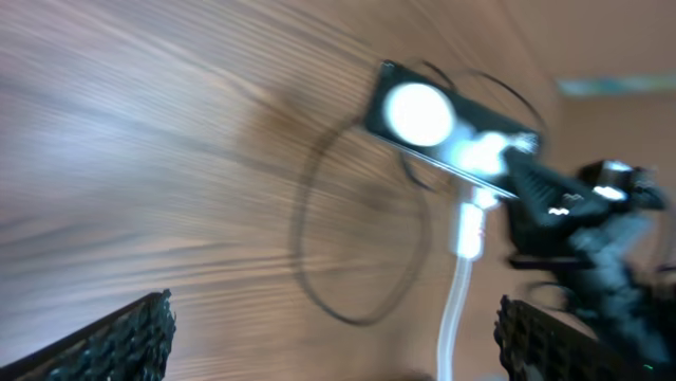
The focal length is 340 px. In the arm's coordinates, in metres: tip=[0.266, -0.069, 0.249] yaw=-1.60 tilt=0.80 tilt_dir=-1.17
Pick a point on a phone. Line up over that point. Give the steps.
Phone: pixel (445, 128)
Going straight down, the gripper lands at: (123, 194)
Offset right in the picture ≈ 0.206 m
Offset up in the picture ≈ 0.057 m
Picture right, in the arm's axes = (cos(yaw), sin(yaw)) = (cos(-1.60), sin(-1.60)) = (-0.029, -1.000)
Picture up, in the arm's axes = (-sin(yaw), cos(yaw)) = (1.000, -0.029)
Move = offset right * picture right + offset up * picture up = 0.206 * (-0.029, -1.000) + 0.057 * (1.000, -0.029) = (0.051, -0.208) m
Target = tip + move = (0.266, -0.069) + (0.051, -0.208) = (0.317, -0.277) m
Distance to move = sqrt(0.051^2 + (-0.208)^2) = 0.214 m
Lined up already (within 0.02 m)? 0.214 >= 0.02, so no
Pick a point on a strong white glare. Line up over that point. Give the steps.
Strong white glare: pixel (418, 110)
Going straight down, the gripper lands at: (123, 194)
Offset right in the picture ≈ 0.189 m
Offset up in the picture ≈ 0.072 m
Picture right, in the arm's axes = (cos(yaw), sin(yaw)) = (cos(-1.60), sin(-1.60)) = (-0.029, -1.000)
Picture up, in the arm's axes = (-sin(yaw), cos(yaw)) = (1.000, -0.029)
Move = offset right * picture right + offset up * picture up = 0.189 * (-0.029, -1.000) + 0.072 * (1.000, -0.029) = (0.067, -0.191) m
Target = tip + move = (0.266, -0.069) + (0.067, -0.191) = (0.333, -0.260) m
Distance to move = sqrt(0.067^2 + (-0.191)^2) = 0.202 m
Lined up already (within 0.02 m)? 0.202 >= 0.02, so no
